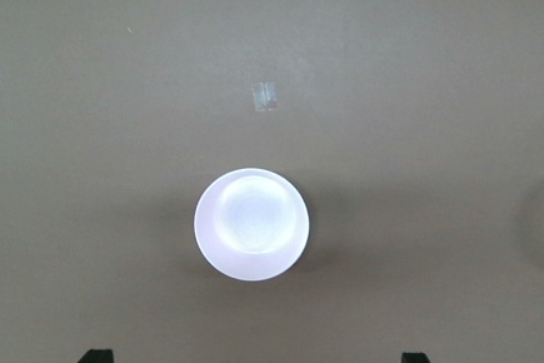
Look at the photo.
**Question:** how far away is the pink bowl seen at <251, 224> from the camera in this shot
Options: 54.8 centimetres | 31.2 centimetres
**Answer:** 54.8 centimetres

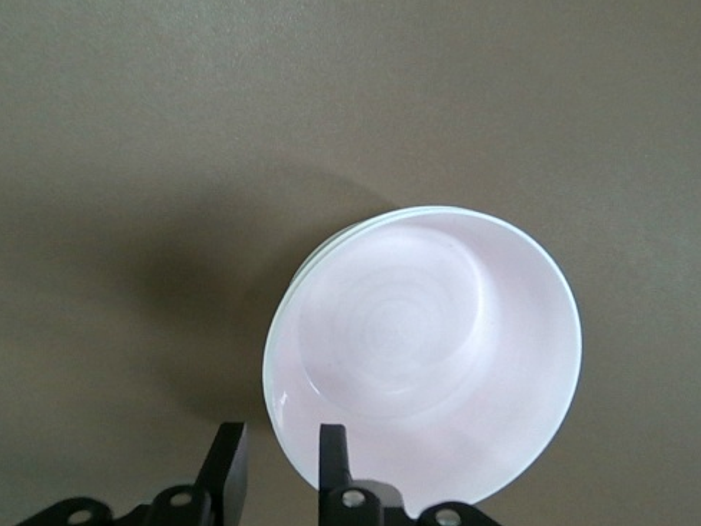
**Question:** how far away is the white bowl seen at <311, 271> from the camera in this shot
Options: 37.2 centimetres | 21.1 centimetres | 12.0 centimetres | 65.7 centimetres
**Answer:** 21.1 centimetres

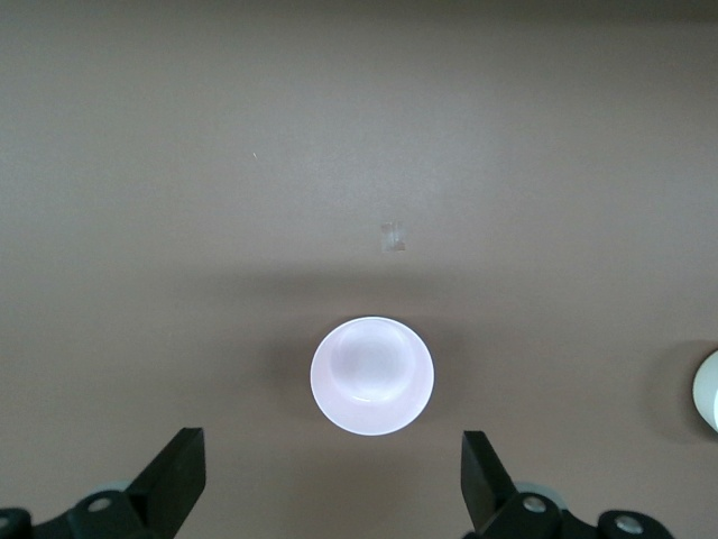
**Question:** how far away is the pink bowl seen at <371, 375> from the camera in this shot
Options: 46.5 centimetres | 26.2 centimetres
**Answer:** 46.5 centimetres

